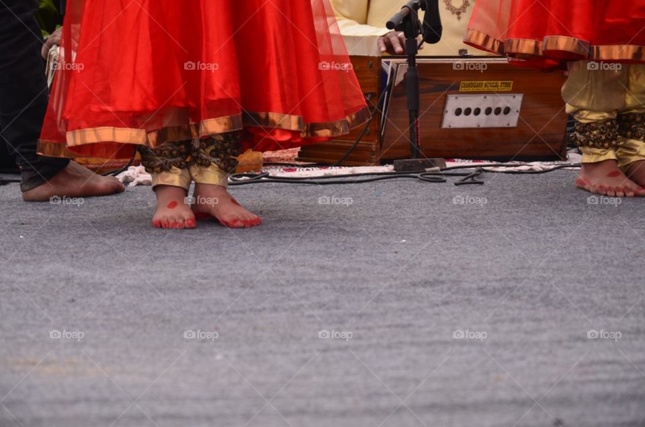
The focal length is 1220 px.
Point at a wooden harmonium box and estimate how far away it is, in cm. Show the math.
Location: (455, 113)
Endpoints: (300, 151), (562, 107)
Apparent span = sqrt((562 - 300)**2 + (151 - 107)**2) = 266 px
Actual span ~ 72.9 cm
Distance = focal length * actual span / apparent span = 1220 * 72.9 / 266 = 334.4 cm
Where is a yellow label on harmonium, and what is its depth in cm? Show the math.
Location: (486, 86)
Endpoints: (459, 86), (512, 86)
Apparent span = 512 - 459 = 53 px
Actual span ~ 14.4 cm
Distance = focal length * actual span / apparent span = 1220 * 14.4 / 53 = 331.5 cm
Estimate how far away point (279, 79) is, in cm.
234.2
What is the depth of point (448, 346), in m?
1.800
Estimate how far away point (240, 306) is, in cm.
192.0
